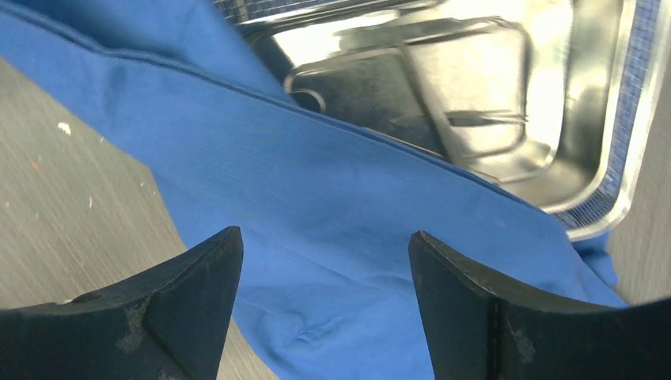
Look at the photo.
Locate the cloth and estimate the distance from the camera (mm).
x=356, y=229, 225mm
